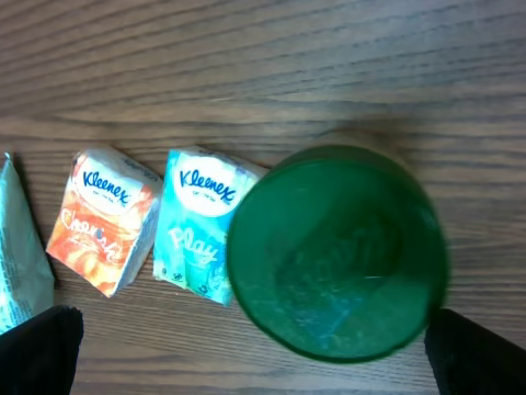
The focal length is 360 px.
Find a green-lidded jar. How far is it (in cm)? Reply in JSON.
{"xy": [338, 259], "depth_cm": 10.3}
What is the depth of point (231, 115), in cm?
18.8
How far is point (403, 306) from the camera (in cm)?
10.2
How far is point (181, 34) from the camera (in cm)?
18.5
